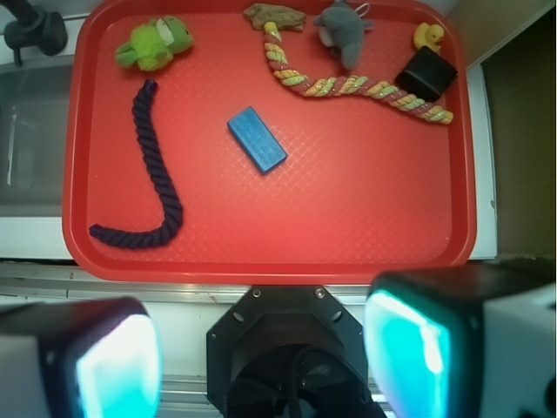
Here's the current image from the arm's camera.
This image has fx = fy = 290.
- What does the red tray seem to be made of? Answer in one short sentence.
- It seems to be made of textured plastic.
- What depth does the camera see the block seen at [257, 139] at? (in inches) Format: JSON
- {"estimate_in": 11.1}
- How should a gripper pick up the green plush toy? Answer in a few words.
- Gently, around its soft body.
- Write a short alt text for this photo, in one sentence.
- Small toys, blocks and two pieces of rope lie on a red tray in front of a robot gripper.
